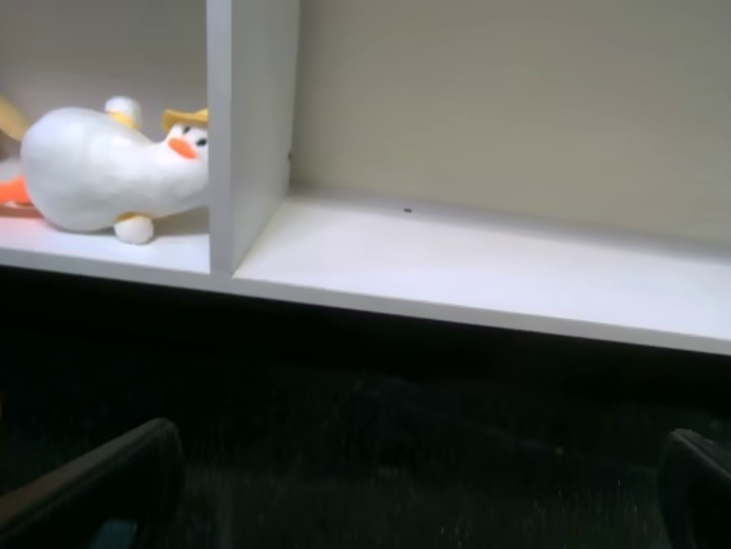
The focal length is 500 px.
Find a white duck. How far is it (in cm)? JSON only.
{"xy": [105, 170], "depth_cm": 29.1}
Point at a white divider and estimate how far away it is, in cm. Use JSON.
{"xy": [253, 139], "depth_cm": 31.0}
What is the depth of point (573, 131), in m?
0.458
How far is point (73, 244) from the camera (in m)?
0.296
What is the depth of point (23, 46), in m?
0.390
